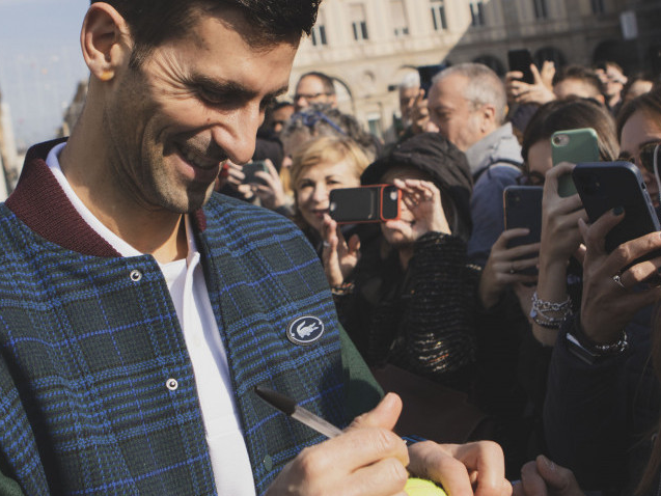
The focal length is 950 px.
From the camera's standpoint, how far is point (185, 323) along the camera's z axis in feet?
6.13

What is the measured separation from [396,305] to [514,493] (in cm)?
152

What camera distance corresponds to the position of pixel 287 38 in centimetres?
181

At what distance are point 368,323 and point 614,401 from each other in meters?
1.52

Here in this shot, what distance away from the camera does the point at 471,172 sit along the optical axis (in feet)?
15.7

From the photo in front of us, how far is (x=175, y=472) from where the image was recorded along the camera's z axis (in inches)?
65.5

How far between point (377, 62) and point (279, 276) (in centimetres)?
4504

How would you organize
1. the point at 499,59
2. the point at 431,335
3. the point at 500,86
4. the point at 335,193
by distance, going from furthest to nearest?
the point at 499,59, the point at 500,86, the point at 335,193, the point at 431,335

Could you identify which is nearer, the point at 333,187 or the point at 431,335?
the point at 431,335

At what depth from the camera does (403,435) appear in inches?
114

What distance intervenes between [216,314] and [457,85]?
372 cm

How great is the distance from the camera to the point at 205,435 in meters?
1.75

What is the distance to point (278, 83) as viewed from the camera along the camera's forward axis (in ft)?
6.07

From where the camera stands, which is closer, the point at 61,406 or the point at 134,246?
the point at 61,406

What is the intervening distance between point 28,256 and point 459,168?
105 inches

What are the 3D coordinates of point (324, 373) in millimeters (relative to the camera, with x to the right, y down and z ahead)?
(-13, 264, 1993)

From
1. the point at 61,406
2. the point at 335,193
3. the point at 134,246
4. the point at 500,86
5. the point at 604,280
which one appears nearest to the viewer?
the point at 61,406

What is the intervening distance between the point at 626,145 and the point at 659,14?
51793mm

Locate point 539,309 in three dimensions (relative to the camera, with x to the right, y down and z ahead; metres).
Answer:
(0.61, 0.18, 2.76)

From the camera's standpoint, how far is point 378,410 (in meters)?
1.55

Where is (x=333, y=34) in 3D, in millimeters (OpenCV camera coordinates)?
(142, -10155, 45386)

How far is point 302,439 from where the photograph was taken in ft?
6.20

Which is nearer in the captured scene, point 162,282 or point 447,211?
point 162,282
